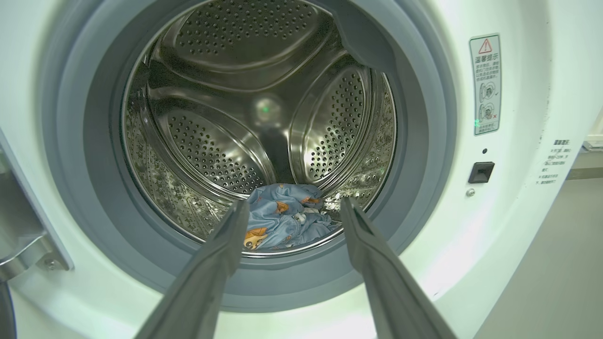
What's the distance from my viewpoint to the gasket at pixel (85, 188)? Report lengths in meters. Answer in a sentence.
As far as I can tell, the gasket at pixel (85, 188) is 0.167m from the camera.

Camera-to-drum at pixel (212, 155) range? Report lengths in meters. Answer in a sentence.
The drum at pixel (212, 155) sits 0.506m from the camera.

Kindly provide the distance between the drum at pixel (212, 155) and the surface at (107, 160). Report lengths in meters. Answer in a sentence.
The Euclidean distance from the drum at pixel (212, 155) to the surface at (107, 160) measures 0.325m.

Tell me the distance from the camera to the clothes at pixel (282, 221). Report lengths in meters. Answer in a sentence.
Relative to the camera, the clothes at pixel (282, 221) sit at a depth of 0.358m.

